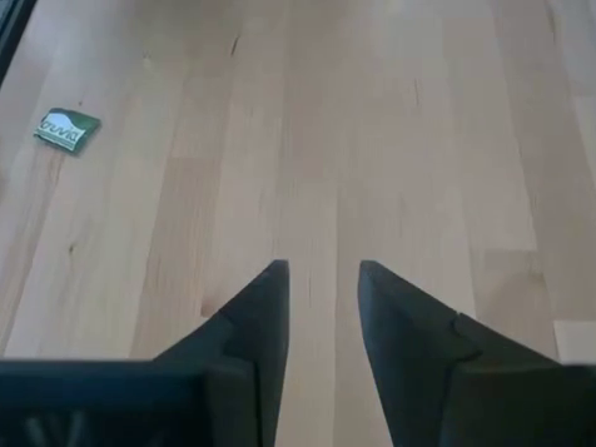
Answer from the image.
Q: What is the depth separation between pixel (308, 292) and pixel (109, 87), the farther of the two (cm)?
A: 8.6 centimetres.
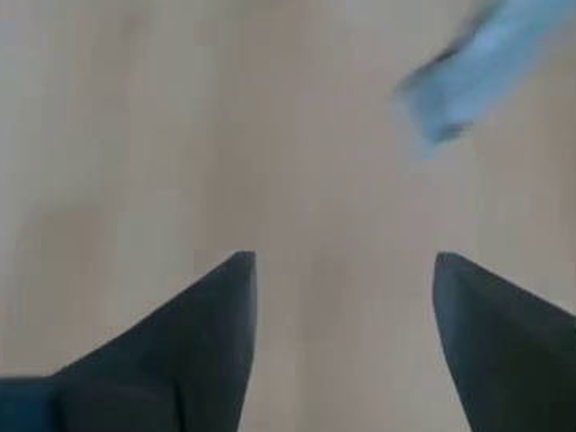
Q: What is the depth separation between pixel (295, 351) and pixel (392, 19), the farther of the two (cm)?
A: 8.2 centimetres.
